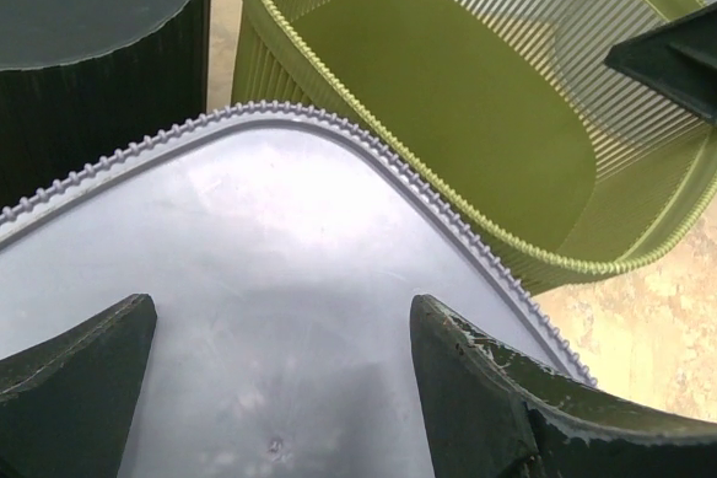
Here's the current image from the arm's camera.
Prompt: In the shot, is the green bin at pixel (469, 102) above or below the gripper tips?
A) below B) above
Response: B)

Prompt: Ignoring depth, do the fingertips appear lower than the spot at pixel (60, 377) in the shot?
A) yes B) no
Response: B)

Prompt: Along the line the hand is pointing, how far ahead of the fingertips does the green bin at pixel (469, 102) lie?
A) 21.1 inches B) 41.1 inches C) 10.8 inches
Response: C)

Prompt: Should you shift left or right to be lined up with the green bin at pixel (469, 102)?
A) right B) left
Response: A)

